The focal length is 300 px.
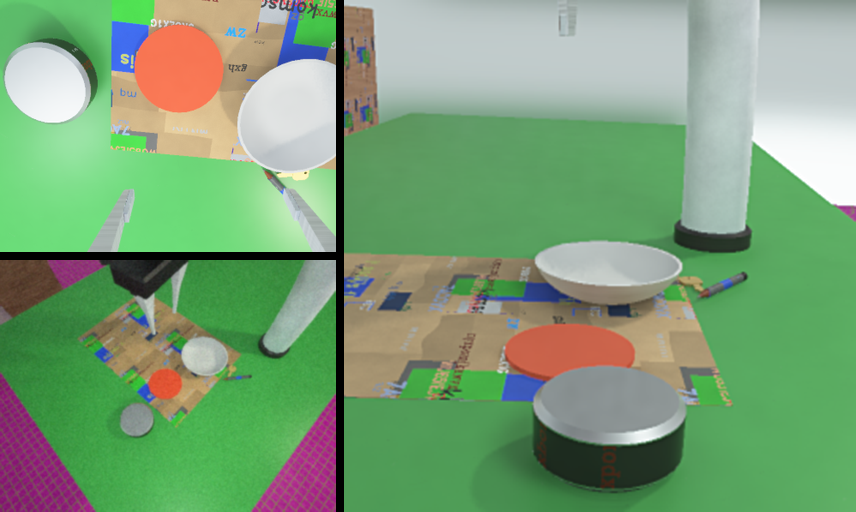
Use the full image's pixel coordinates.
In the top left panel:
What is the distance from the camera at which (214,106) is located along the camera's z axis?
338mm

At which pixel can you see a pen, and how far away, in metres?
(274, 182), 0.367 metres

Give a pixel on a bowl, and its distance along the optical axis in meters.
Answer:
(299, 115), 0.333 meters

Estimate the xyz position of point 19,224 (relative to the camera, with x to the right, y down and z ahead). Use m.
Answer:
(-0.201, 0.136, 0.426)

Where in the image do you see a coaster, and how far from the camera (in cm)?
[178,68], 31.8 cm

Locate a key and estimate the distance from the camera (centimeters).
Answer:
(295, 175), 36.8 centimeters

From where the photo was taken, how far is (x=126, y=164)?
378 mm

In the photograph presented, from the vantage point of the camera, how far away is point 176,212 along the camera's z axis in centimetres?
40.6

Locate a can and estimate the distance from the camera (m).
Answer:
[50,81], 0.300 m

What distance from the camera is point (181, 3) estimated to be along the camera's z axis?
0.295 metres

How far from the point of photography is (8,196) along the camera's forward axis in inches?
16.01

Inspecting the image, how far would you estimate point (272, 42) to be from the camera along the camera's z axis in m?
0.305

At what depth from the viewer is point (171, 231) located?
16.54 inches

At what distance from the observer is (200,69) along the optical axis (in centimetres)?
31.7
